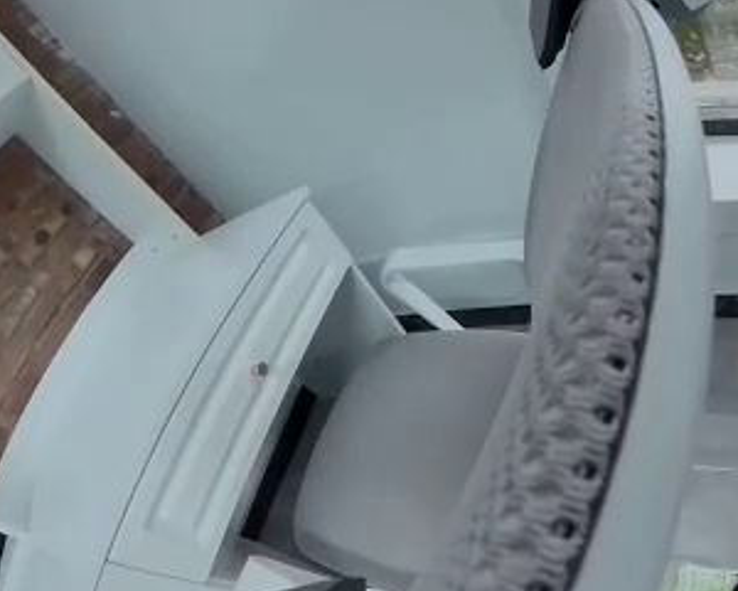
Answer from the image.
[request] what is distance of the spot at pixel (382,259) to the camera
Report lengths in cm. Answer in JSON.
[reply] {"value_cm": 119.5}
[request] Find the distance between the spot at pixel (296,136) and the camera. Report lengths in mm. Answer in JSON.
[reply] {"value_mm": 944}
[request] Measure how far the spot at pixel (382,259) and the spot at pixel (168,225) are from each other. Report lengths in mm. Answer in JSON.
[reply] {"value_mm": 621}
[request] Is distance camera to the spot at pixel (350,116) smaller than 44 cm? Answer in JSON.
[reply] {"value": false}
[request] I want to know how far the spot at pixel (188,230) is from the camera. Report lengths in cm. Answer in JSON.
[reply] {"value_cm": 84.0}
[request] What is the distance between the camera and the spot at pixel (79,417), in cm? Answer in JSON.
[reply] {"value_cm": 58.2}
